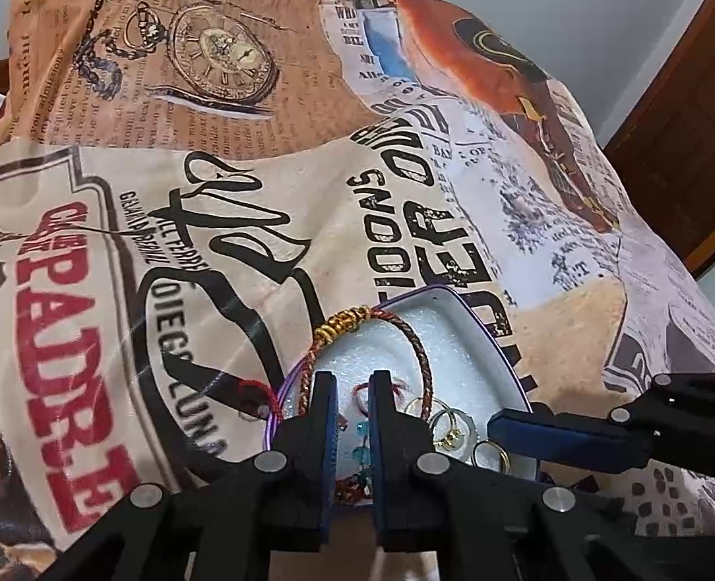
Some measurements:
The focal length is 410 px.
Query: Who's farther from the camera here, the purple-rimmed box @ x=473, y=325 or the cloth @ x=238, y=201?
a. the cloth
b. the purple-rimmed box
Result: a. the cloth
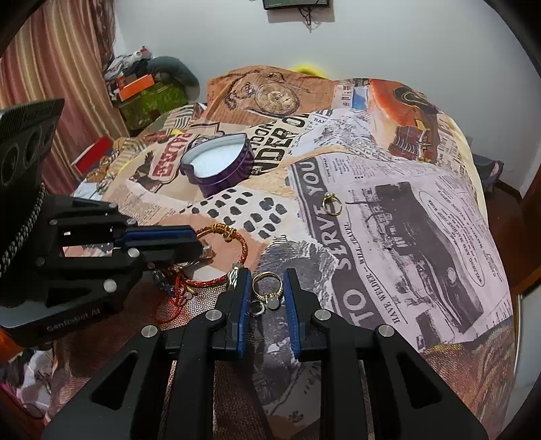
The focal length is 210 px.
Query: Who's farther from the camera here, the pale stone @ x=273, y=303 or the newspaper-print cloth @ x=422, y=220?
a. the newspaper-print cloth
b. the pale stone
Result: a. the newspaper-print cloth
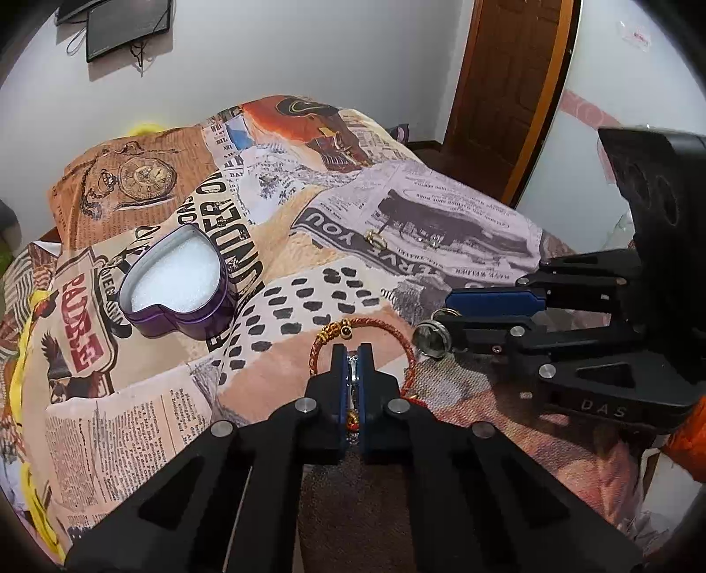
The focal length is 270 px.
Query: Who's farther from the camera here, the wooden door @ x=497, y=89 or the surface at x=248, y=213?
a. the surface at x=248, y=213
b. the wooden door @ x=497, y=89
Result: b. the wooden door @ x=497, y=89
